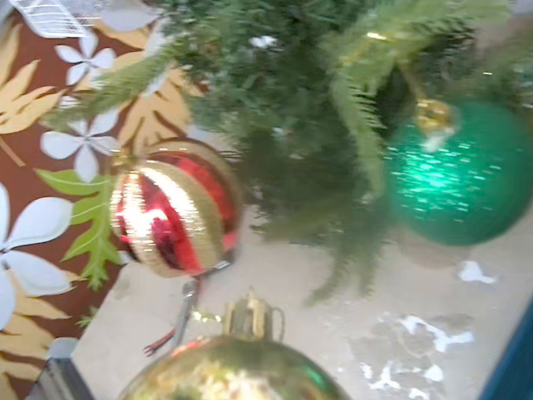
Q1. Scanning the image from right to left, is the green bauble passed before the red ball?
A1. yes

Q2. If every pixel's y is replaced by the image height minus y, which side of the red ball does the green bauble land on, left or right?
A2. right

